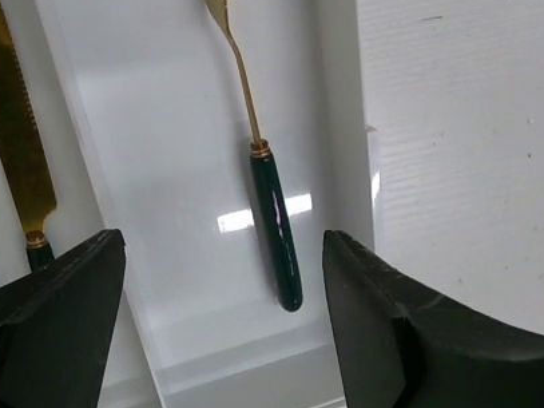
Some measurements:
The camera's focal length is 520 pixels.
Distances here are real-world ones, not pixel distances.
measured distance pixel column 340, row 182 to pixel column 493, row 210:
4in
pixel column 177, row 220 depth value:
9in
pixel column 66, row 301 z-depth:
4in
pixel column 393, row 64 depth:
9in
nearer to lens (pixel column 493, row 210 / pixel column 340, row 182):
Pixel column 340, row 182
